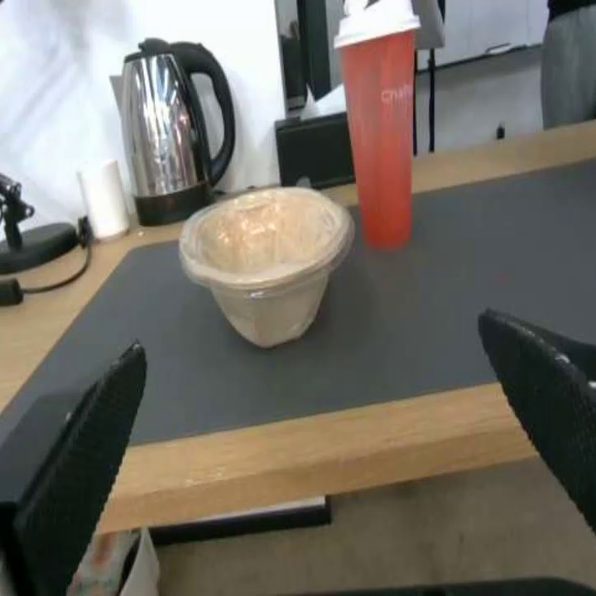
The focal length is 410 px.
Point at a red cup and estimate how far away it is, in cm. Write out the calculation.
Position in the image: (380, 133)
Edge pixels: (350, 139), (412, 139)
Size in pixels = 412 - 350 = 62 px
True size ≈ 6.6 cm
Distance from the camera = focal length * true size / size in pixels = 410 * 6.6 / 62 = 43.6 cm
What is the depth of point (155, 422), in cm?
30.0
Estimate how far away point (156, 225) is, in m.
0.744
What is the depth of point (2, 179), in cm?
67.8
